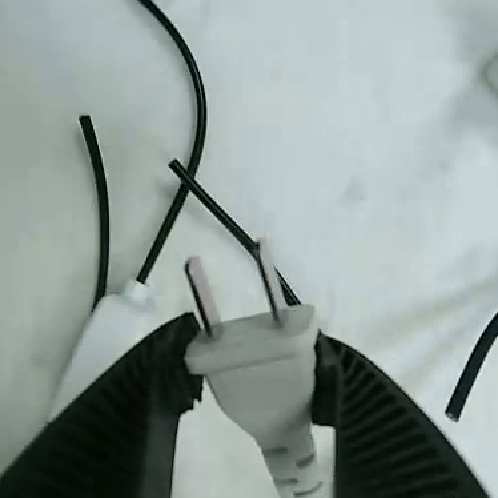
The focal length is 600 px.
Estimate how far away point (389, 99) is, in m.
0.222
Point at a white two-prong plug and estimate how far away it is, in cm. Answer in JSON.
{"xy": [256, 360], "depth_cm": 11.9}
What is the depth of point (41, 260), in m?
0.241
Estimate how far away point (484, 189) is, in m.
0.222
